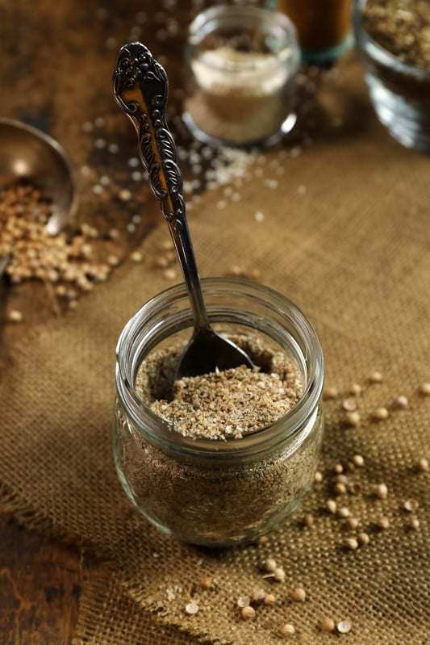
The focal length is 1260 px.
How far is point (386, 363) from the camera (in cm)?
47.0
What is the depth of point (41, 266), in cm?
49.8
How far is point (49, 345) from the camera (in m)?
0.473
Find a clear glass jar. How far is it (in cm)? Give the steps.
Position in the image: (213, 466)
Edge pixels: (210, 544), (230, 280)
Size in pixels = sqrt((230 - 210)^2 + (544 - 280)^2) = 265 px
True size ≈ 8.2 cm
Depth = focal length * true size / size in pixels = 1260 * 8.2 / 265 = 39.0 cm
